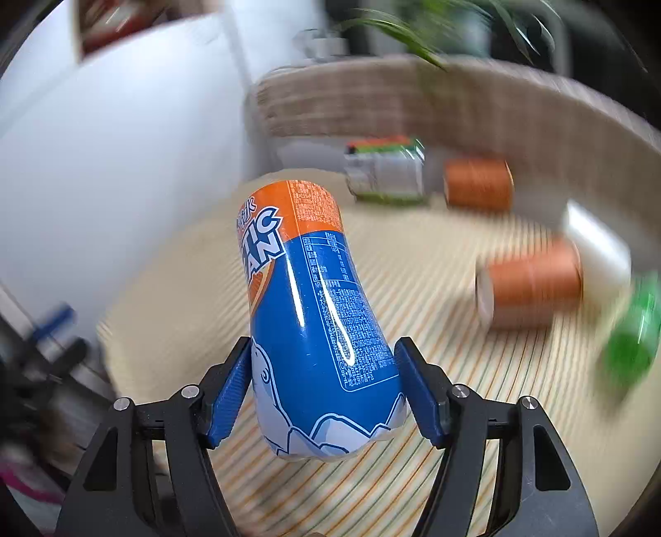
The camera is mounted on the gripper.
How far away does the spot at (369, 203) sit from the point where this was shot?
Somewhere near 33 centimeters.
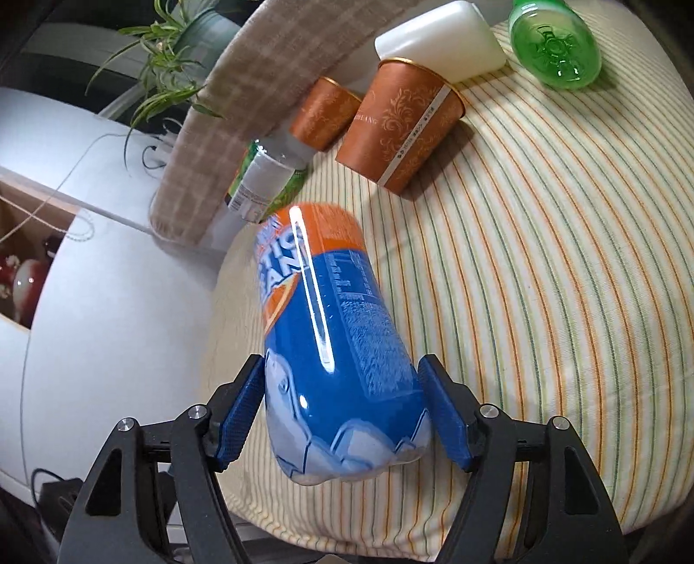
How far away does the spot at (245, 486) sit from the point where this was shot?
Somewhere near 22 centimeters.
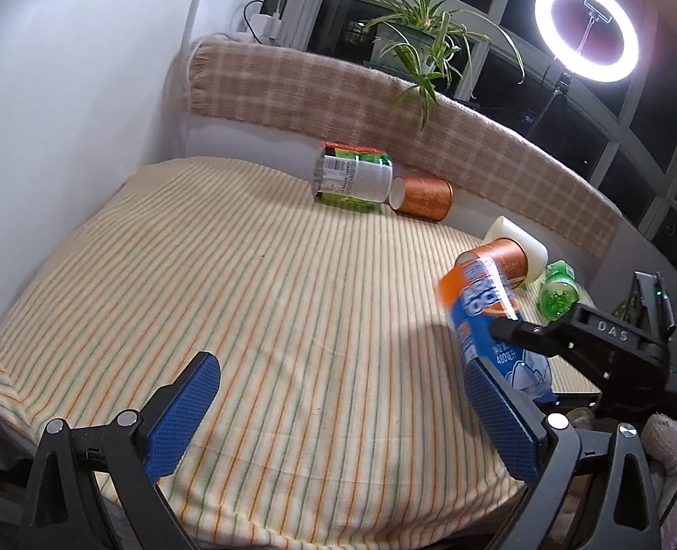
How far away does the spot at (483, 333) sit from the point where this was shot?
Somewhere near 19 centimeters.
